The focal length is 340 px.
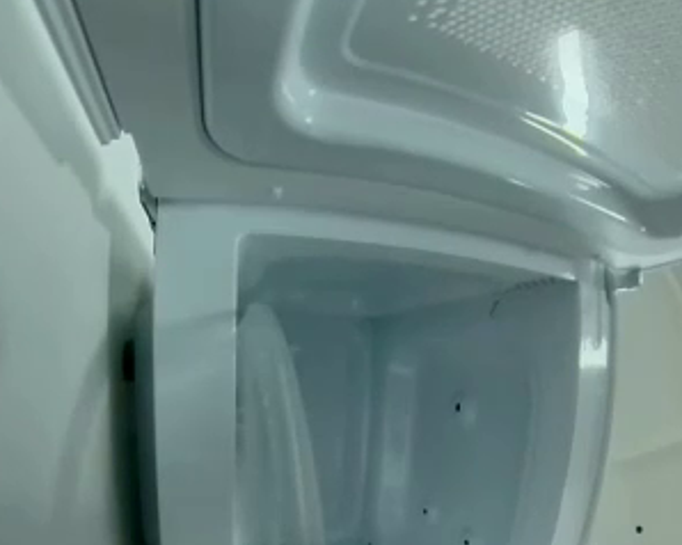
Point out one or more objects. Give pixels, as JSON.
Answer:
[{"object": "glass plate", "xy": [275, 527]}]

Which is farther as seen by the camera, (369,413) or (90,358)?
(369,413)

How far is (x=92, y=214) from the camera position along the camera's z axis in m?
0.102

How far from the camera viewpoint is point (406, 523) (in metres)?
0.300

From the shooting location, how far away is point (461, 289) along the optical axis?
24.8 centimetres

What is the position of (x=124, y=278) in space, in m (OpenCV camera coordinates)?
(-0.093, -0.002, 0.134)

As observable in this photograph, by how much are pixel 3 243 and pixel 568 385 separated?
0.235m

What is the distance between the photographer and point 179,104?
2.81 inches

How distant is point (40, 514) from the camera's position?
1.94 inches

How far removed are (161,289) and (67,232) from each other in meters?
0.036

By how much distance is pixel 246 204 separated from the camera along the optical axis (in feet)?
0.389

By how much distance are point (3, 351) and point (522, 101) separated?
0.137 meters

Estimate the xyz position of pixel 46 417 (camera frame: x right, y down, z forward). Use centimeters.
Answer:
(-7.5, 3.3, 6.3)

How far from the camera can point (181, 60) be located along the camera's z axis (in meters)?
0.061

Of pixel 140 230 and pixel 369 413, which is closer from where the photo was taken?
pixel 140 230

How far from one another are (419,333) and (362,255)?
0.198m

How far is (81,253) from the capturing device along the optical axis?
0.305ft

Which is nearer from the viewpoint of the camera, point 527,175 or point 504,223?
point 527,175
